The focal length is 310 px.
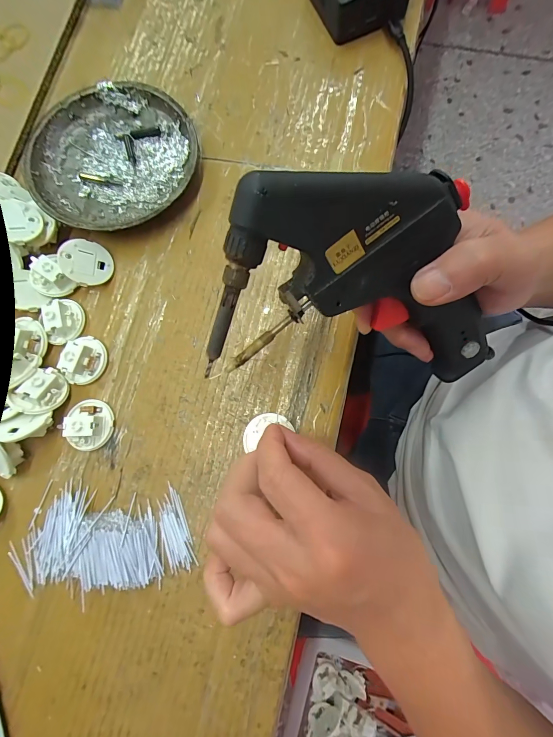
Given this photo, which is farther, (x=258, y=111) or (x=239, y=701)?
(x=258, y=111)

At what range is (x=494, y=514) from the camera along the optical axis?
233 mm

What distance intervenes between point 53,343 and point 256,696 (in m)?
0.297

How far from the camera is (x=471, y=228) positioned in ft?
0.575

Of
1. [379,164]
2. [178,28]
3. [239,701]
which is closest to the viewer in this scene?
[239,701]

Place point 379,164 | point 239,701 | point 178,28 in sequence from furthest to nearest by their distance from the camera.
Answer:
point 178,28 → point 379,164 → point 239,701

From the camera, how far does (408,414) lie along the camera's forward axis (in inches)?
14.96

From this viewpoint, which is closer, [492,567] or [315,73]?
[492,567]

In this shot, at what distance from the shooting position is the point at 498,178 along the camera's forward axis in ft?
3.708

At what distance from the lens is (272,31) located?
294 mm

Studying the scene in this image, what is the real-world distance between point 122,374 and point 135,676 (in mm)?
210

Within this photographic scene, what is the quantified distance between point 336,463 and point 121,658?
20.2cm

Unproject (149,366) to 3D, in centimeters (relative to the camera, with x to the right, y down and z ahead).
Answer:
(-10.2, -0.2, 25.1)

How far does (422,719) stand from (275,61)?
510mm

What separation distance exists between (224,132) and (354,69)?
0.432 ft

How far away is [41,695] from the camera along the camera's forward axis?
0.216 m

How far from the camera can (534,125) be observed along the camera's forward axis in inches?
46.10

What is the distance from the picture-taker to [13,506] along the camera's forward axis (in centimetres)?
24.1

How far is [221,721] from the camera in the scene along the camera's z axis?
20.3 centimetres

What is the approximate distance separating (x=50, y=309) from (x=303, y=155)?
0.820 ft

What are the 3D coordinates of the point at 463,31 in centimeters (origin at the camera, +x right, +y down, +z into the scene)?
(76.1, -137.5, 127.2)

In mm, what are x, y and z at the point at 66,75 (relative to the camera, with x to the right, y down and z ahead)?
(-217, -303, 322)
